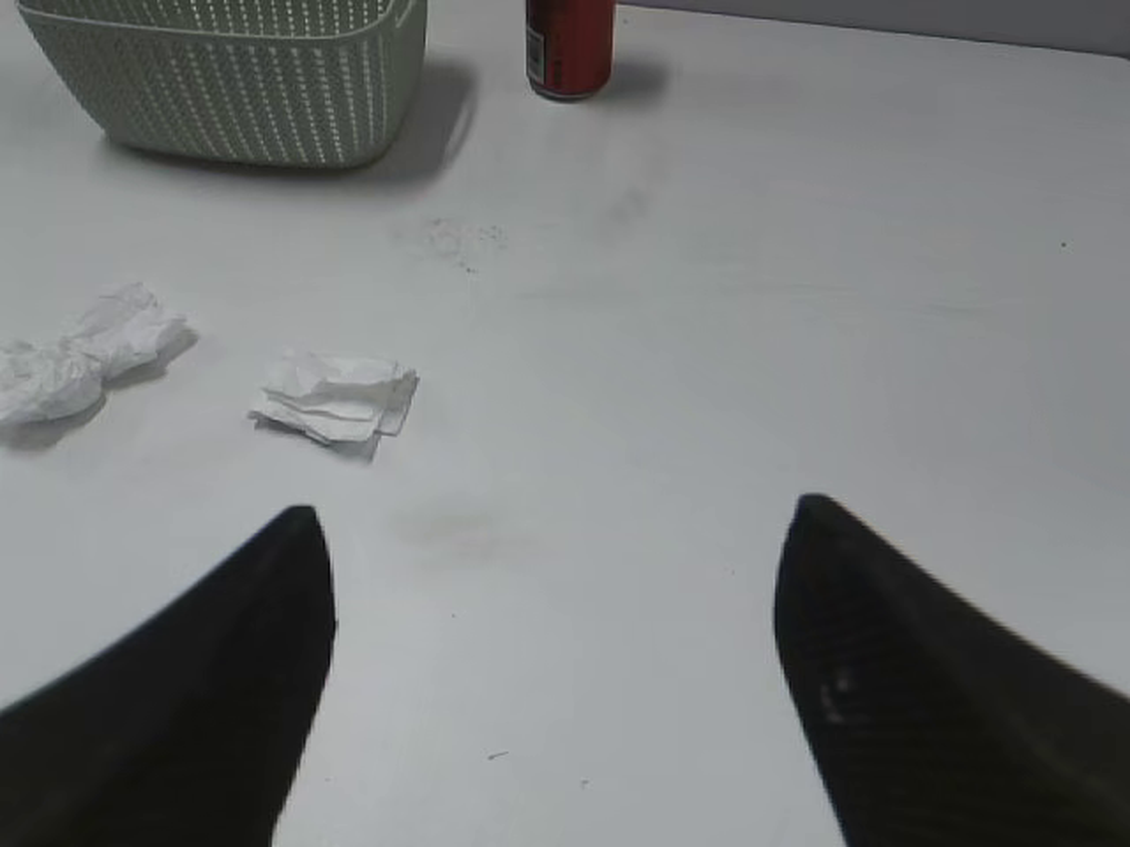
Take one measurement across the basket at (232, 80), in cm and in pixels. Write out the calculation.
Physical size ≈ 15.7 cm
Edge pixels: (66, 84), (417, 84)
Apparent size = 417 - 66 = 351 px
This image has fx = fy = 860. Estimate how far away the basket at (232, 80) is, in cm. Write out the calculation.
Depth = focal length × physical size / apparent size = 860 × 15.7 / 351 = 38.5 cm
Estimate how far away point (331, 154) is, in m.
0.399
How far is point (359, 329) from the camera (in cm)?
35.7
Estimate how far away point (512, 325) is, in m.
0.357
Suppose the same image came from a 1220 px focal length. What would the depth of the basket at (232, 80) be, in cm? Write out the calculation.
Depth = focal length × physical size / apparent size = 1220 × 15.7 / 351 = 54.6 cm
